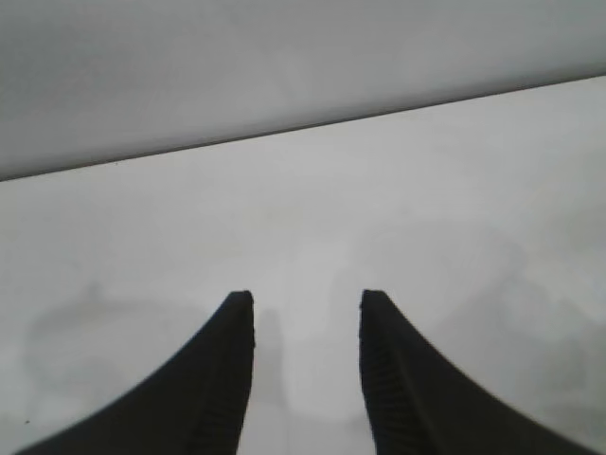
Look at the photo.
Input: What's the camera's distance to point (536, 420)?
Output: That's 25.4 cm.
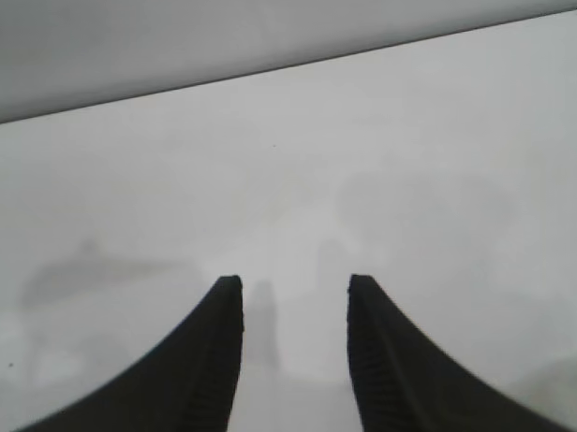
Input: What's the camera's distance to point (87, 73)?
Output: That's 24.9 cm.
